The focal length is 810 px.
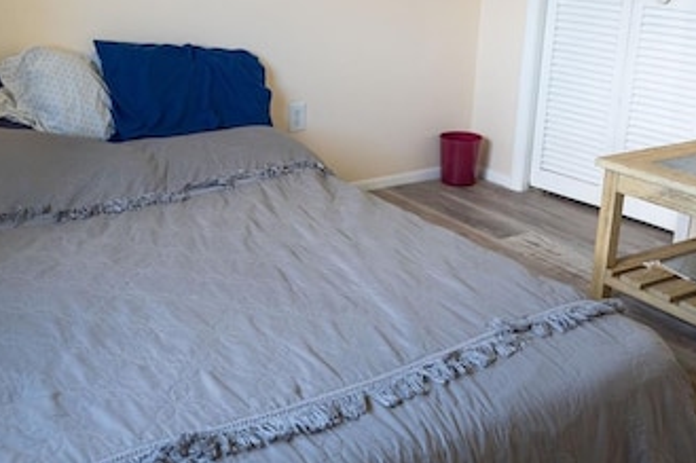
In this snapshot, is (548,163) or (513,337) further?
(548,163)

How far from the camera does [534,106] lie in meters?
3.75

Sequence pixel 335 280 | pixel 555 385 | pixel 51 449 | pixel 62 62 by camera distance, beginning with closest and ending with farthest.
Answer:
pixel 51 449, pixel 555 385, pixel 335 280, pixel 62 62

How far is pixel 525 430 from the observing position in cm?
153

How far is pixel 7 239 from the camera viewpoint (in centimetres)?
203

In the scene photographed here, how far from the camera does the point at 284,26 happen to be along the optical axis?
10.6ft

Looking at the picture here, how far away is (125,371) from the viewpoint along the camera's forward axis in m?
1.51

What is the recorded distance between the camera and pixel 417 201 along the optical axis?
12.1ft

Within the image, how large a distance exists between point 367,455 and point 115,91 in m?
1.74

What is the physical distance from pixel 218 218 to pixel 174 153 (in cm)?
40

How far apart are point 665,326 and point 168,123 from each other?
1769mm

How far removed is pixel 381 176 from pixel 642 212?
3.63 feet

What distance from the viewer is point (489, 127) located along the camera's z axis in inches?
156

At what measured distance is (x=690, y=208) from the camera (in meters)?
2.48

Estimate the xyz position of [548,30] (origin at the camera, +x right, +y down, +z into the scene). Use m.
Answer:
(0.88, -0.89, 3.60)

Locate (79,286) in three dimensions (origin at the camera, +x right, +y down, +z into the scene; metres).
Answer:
(-0.62, 0.13, 1.82)

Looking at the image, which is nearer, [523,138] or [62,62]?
[62,62]

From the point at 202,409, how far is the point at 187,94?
1.61 m

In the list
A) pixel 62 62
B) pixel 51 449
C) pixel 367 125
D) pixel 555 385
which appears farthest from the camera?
pixel 367 125

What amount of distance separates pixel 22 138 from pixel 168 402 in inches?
49.1

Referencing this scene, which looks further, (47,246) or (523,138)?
(523,138)

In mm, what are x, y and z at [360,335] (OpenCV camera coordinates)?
(22, 208, 1688)

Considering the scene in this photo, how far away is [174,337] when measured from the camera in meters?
1.64
